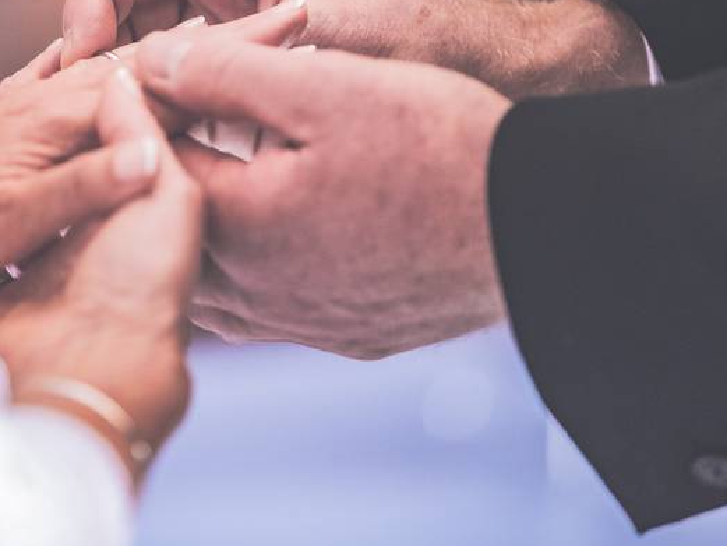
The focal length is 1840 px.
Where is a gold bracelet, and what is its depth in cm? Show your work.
Location: (95, 408)
Endpoints: (31, 377), (154, 447)
Apparent span = sqrt((154 - 31)^2 + (447 - 377)^2) = 142 px
Physical span: about 5.3 cm
Depth = focal length * physical span / apparent span = 1840 * 5.3 / 142 = 68.7 cm
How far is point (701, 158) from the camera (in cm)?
76.9
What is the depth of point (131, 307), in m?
0.740
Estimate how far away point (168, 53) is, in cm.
85.3
